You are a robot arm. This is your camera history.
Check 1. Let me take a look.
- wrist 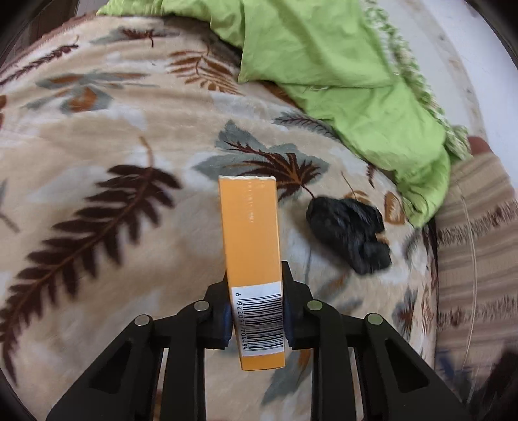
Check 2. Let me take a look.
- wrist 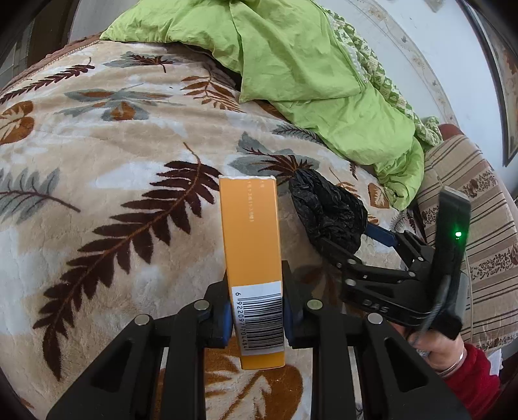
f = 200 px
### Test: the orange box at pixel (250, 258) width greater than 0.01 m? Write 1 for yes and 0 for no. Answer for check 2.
1

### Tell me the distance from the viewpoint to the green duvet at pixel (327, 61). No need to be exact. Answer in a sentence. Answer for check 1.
I'd estimate 0.24 m.

